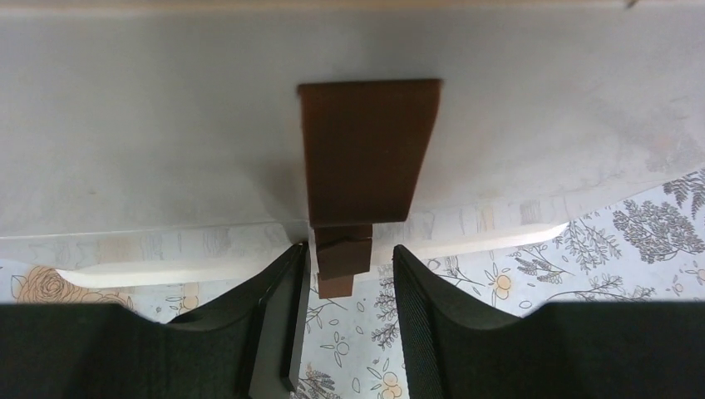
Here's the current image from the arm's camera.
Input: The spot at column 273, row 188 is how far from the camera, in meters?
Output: around 0.085m
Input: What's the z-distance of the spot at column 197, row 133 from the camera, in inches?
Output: around 2.4in
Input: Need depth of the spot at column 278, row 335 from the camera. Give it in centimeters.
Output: around 8.7cm
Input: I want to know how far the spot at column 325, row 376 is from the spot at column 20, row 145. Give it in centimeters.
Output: around 21.3cm
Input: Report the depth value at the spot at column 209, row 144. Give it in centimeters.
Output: around 6.5cm
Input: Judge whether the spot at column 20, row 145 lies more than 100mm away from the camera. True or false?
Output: false
